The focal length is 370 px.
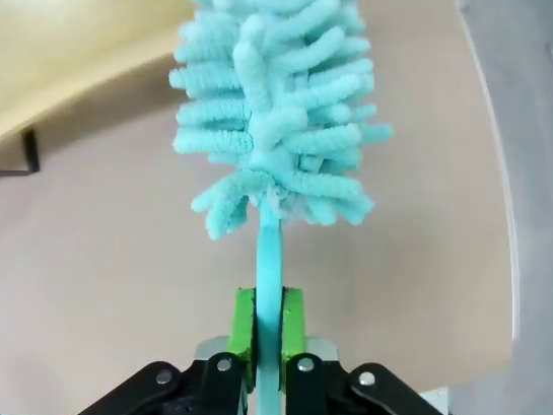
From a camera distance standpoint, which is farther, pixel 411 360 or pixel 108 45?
pixel 411 360

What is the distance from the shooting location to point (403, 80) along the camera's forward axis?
0.364 metres

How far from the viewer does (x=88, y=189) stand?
41.9 centimetres

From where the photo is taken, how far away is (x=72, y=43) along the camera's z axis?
23.8cm

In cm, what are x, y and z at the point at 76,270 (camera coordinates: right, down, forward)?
(-26.4, 8.1, 43.1)

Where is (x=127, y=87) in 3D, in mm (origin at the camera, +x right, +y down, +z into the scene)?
(-177, -146, 401)

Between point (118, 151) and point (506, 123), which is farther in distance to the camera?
point (506, 123)

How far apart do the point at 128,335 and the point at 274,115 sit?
1.352ft

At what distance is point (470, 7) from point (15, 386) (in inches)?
63.05

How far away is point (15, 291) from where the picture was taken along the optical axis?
449 mm

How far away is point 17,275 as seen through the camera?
0.446 meters

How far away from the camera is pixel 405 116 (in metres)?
0.368

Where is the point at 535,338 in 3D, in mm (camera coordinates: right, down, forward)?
(1047, 504, 1150)

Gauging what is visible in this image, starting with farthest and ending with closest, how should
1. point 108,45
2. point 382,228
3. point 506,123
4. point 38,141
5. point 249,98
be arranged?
point 506,123
point 38,141
point 382,228
point 108,45
point 249,98

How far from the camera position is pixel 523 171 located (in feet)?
3.541

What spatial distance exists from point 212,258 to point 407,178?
23.1 cm

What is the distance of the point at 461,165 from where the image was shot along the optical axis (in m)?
0.366

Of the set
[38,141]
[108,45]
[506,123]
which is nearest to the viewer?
[108,45]

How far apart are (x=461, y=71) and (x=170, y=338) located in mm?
465

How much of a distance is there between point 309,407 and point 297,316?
0.146 ft

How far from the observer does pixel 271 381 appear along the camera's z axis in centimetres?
12.8

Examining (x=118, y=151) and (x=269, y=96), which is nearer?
(x=269, y=96)

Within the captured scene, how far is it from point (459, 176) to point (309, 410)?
352 millimetres
